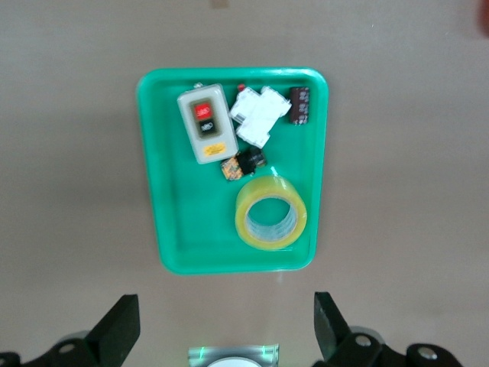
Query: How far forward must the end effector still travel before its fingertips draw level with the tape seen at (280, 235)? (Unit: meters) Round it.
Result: 0.32 m
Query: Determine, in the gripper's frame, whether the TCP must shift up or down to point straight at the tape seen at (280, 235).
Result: Down
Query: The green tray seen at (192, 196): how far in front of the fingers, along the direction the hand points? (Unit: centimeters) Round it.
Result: 32 cm
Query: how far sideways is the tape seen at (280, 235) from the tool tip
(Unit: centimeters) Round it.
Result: Right by 6 cm
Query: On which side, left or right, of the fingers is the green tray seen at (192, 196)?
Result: Left
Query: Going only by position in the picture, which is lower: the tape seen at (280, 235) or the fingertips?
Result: The fingertips
